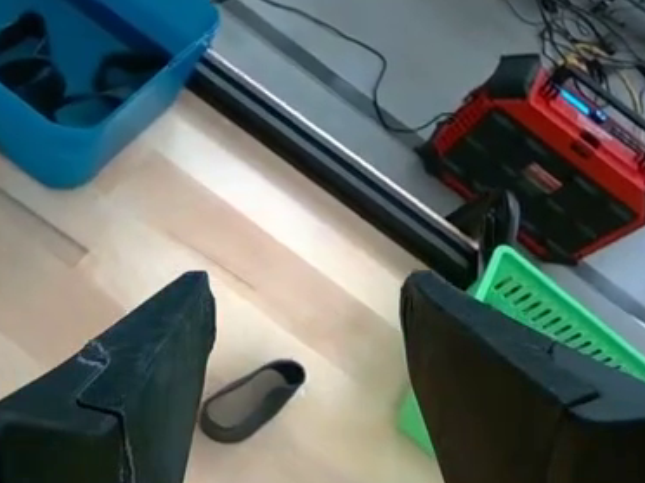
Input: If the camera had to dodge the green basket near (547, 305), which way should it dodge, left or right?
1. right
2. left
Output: 2
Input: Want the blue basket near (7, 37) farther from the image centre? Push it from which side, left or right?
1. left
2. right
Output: 2
